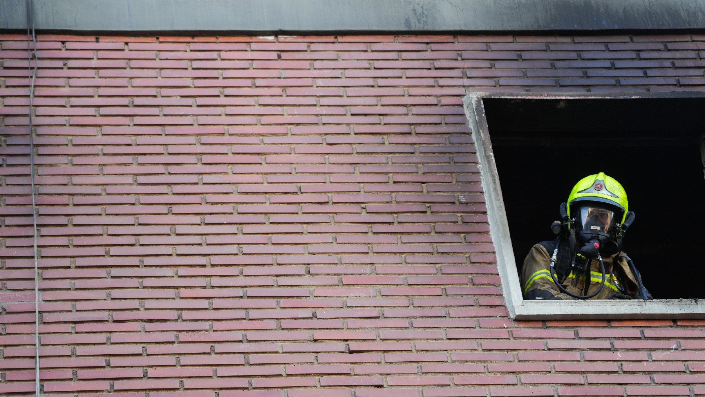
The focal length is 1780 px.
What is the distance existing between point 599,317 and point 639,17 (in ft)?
11.1

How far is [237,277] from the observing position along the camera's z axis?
11.2 meters

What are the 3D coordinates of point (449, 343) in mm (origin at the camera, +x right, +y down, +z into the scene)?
(602, 899, 11000)

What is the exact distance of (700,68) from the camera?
1363cm

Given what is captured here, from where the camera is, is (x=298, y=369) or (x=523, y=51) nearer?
(x=298, y=369)

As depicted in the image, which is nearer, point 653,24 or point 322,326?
point 322,326

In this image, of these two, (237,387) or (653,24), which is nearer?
(237,387)

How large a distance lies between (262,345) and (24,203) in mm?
1908

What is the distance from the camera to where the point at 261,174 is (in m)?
12.0

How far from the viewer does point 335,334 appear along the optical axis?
10.9 meters

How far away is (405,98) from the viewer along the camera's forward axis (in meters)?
12.8

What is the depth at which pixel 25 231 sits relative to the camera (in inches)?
443

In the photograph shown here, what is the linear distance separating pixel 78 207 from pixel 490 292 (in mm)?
2714

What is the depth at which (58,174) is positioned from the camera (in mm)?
11656

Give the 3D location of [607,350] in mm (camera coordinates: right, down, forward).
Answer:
(1598, 952, 11141)

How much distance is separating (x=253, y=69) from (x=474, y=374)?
10.4ft

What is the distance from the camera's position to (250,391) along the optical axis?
34.3 feet

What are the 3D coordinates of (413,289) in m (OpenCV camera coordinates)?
(0.39, 0.58, 11.34)

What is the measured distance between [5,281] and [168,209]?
4.02 ft

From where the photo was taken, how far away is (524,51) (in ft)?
44.1

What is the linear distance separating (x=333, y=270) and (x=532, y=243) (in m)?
8.39
